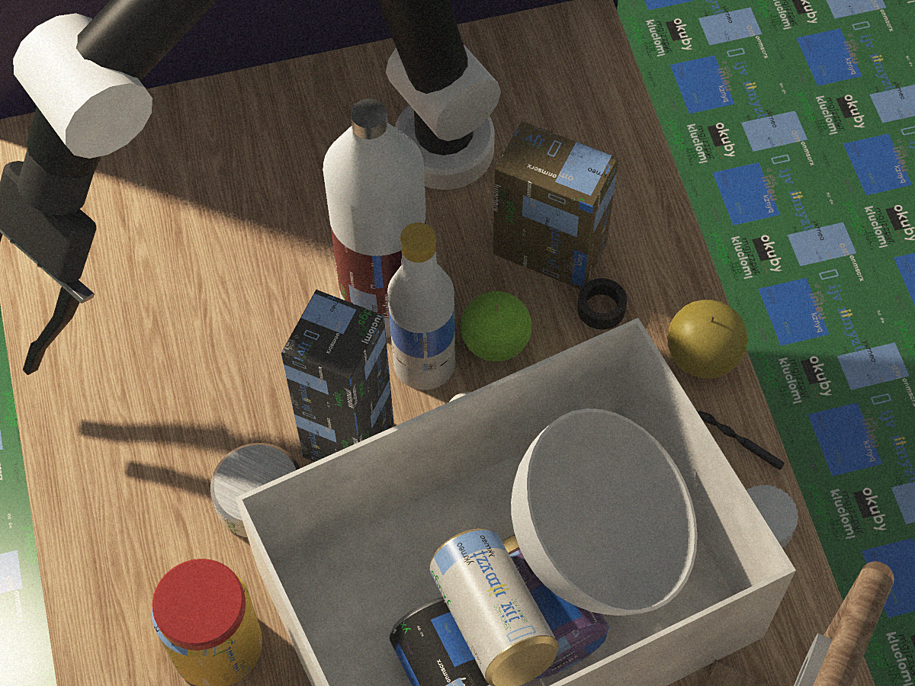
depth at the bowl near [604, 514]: 1.49 meters
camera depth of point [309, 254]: 1.70 meters
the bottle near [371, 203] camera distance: 1.45 meters
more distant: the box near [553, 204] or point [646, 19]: Point [646, 19]
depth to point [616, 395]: 1.59 meters
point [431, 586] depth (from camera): 1.53 meters
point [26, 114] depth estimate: 1.78 meters
